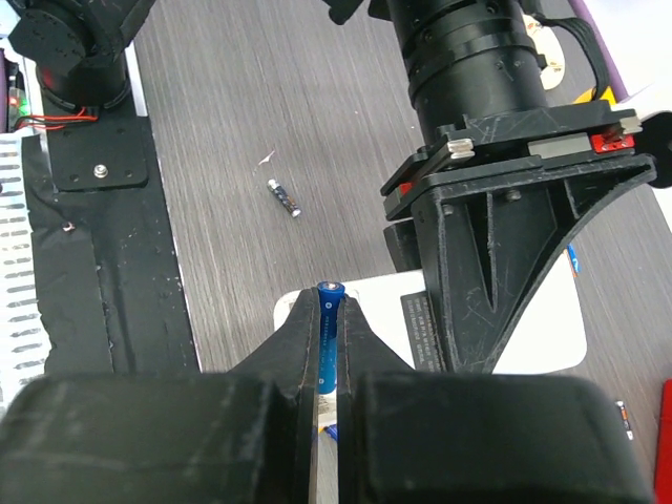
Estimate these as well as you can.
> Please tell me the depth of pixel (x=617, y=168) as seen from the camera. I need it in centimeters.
16
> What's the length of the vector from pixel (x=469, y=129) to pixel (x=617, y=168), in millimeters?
67
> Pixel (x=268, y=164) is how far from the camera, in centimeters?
41
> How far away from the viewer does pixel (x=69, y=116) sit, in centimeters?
34
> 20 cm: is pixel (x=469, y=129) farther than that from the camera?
nope
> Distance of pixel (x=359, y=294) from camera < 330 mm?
yep
